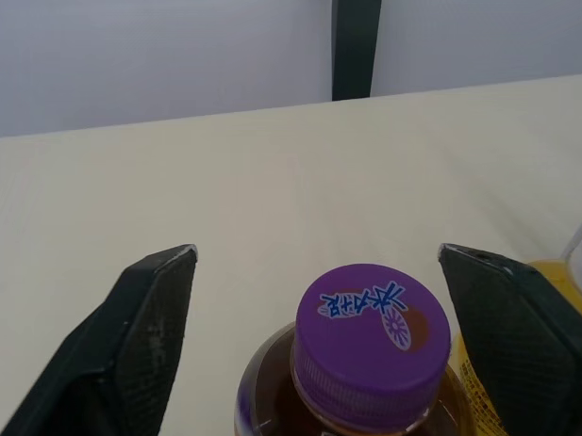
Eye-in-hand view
[request] What's the camera's distance to the point at (x=415, y=362) in millimetres?
[reply] 75
[request] What's the camera's distance to the purple cap located at (x=371, y=324) in millimetres?
[reply] 79
[request] What's the camera's distance to the point at (x=515, y=316) in millimetres?
[reply] 69
[request] What's the camera's distance to the point at (x=362, y=333) in millimetres?
[reply] 77
[request] What's the camera's distance to the point at (x=390, y=346) in millimetres?
[reply] 76
[request] What's the camera's distance to the point at (x=475, y=355) in millimetres?
[reply] 79
[request] I'd like the distance from the camera to the point at (x=313, y=414). Report lengths in millimetres.
[reply] 81
[request] What depth does the camera see the point at (x=151, y=412) at in millimetres?
[reply] 68
